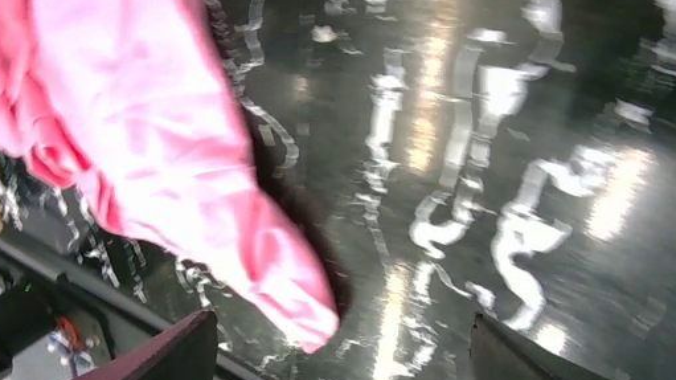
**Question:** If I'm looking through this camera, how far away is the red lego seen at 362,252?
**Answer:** I can't see the red lego here.

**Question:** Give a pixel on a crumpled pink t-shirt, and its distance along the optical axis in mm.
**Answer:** 142,118, 278 millimeters

